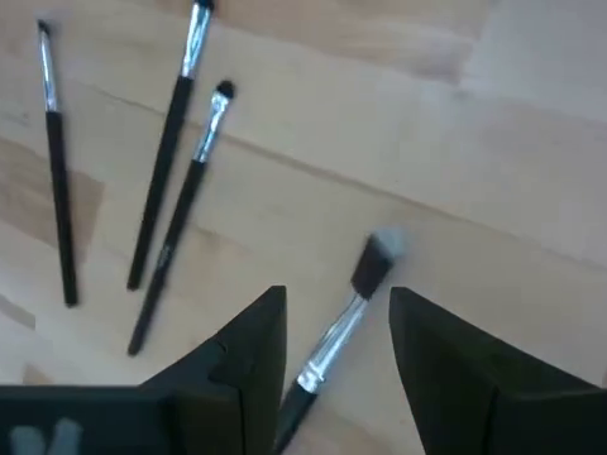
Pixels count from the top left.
Who is nearer to the camera, the spot at pixel (445, 324) or the spot at pixel (589, 58)? The spot at pixel (445, 324).
Guess how far the spot at pixel (129, 133) is from the lens. Answer in centimeters. Roughly is fine. 20 cm.
Camera-wise, the spot at pixel (77, 75) or the spot at pixel (338, 367), which is closer? The spot at pixel (338, 367).
Estimate the real-world distance between the spot at pixel (129, 133) and the spot at pixel (445, 324). Answer in centimeters. Roughly is fine. 18 cm.
Any idea how far the spot at pixel (143, 38) is from the spot at pixel (77, 75) in centimeters? Roughly is fine. 5 cm.
